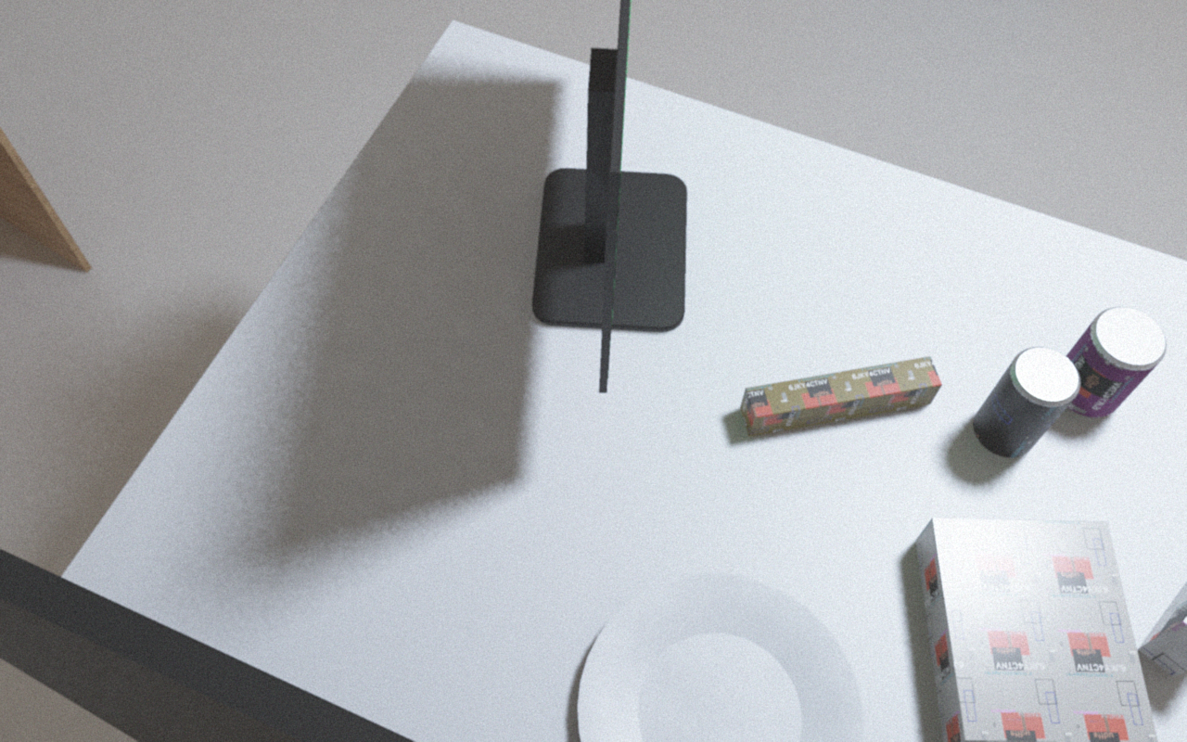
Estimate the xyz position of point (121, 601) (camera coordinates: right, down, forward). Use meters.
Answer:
(-0.450, 0.220, 1.052)

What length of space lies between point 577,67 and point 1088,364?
2.330 feet

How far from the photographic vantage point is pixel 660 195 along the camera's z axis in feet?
4.251

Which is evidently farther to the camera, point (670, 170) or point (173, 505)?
point (670, 170)

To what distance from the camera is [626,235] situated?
1.266 metres

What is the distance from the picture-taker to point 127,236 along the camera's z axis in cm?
227.9

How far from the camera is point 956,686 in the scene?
0.969m

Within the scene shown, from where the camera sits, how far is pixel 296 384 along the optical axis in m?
1.172

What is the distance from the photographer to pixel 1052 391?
1.045 meters

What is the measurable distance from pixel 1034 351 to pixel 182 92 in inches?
80.69

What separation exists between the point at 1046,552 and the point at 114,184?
2.034 meters

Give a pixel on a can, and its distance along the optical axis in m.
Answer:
[1026,402], 1.050 m

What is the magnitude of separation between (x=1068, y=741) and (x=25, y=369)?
6.336ft

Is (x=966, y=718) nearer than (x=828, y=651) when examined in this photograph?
Yes

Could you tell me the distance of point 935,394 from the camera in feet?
3.786

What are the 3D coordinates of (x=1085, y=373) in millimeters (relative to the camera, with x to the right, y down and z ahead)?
(500, 2, 1119)

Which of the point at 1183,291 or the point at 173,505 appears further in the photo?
the point at 1183,291

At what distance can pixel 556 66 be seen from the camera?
140.9 cm
